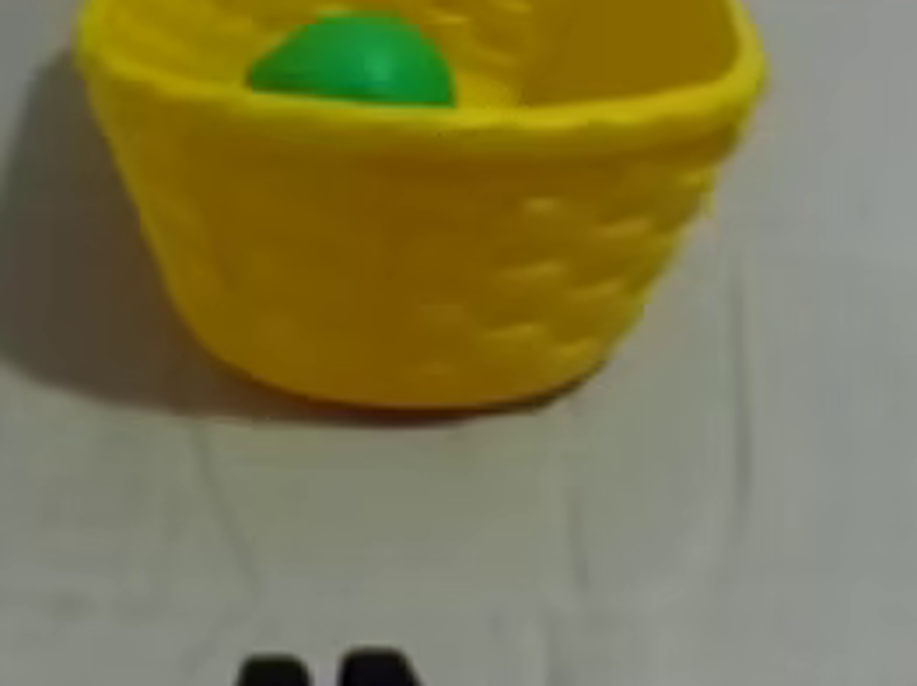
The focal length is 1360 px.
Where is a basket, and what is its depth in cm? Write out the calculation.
Pixel: (411, 239)
Edge pixels: (87, 81), (739, 135)
Size in pixels = √((739 - 87)² + (135 - 81)²) = 654 px
True size ≈ 17.1 cm
Distance from the camera = focal length × true size / size in pixels = 1360 × 17.1 / 654 = 35.6 cm
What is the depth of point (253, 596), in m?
0.357
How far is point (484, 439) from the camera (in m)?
0.405
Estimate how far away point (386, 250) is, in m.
0.346
